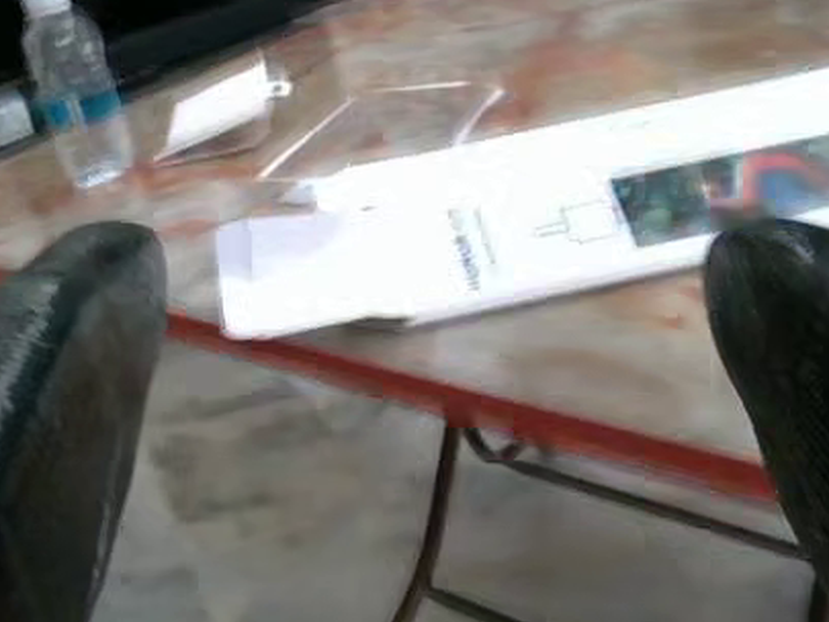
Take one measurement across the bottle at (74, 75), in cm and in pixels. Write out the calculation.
Actual size ≈ 4.8 cm
Endpoints: (36, 87), (107, 66)
Size in pixels = √((107 - 36)² + (87 - 66)²) = 74 px
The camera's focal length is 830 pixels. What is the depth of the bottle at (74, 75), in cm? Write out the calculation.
Depth = focal length · actual size / size in pixels = 830 · 4.8 / 74 = 53.8 cm
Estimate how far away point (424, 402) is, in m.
0.29
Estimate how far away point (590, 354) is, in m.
0.27
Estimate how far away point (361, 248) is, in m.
0.32
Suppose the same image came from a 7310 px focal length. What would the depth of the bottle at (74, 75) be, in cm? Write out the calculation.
Depth = focal length · actual size / size in pixels = 7310 · 4.8 / 74 = 474.2 cm
